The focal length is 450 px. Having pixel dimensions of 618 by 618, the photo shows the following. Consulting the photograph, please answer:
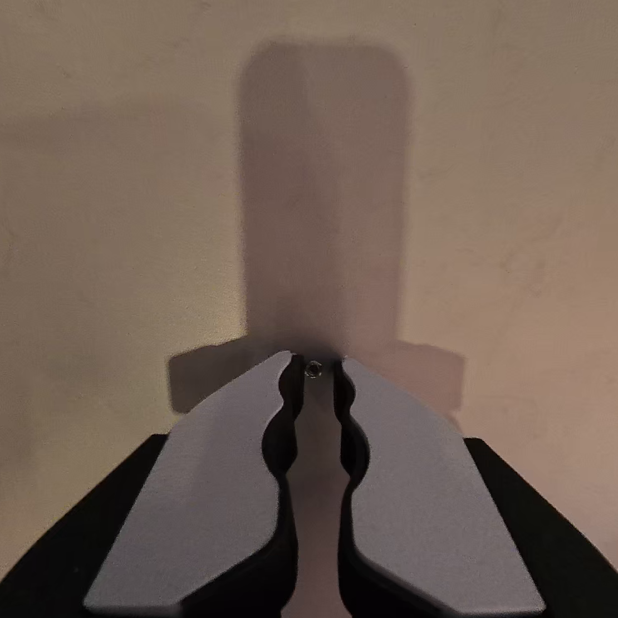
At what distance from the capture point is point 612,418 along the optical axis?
5.79 inches

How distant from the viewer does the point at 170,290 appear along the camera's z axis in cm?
14.0

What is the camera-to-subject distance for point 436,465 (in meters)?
0.082

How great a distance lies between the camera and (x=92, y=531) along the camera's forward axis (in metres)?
0.067

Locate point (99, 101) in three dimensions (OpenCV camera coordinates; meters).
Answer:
(-0.057, -0.053, 0.137)

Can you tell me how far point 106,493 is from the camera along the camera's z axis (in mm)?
75

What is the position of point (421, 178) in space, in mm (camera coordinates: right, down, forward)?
(33, -36, 141)

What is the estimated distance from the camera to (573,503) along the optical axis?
148 millimetres

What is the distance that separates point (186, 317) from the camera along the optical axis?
141mm

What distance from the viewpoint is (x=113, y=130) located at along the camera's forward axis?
0.451 ft

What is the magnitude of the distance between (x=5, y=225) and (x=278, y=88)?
0.283 feet

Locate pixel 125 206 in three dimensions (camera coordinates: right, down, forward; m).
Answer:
(-0.053, -0.027, 0.139)

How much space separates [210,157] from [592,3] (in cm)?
11.3

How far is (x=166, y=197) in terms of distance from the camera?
0.456ft

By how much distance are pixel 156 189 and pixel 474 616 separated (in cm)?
13.1

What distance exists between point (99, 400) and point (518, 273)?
13.8cm
